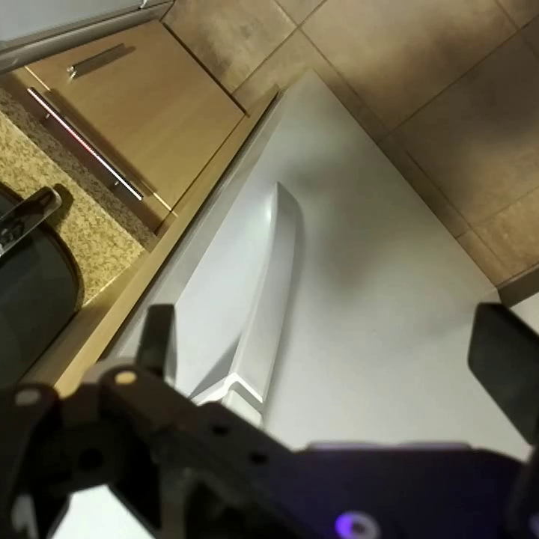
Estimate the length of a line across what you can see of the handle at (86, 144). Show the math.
Real size ≈ 21.2 cm
Edges: (28, 88), (142, 199)
Apparent size = √((142 − 28)² + (199 − 88)²) = 159 px
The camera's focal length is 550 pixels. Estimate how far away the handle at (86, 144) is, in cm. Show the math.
Depth = focal length × real size ÷ apparent size = 550 × 21.2 ÷ 159 = 73.3 cm
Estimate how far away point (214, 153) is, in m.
1.110
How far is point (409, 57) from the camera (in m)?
1.288
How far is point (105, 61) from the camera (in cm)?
100.3
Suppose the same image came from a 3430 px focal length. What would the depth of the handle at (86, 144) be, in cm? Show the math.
Depth = focal length × real size ÷ apparent size = 3430 × 21.2 ÷ 159 = 457.3 cm
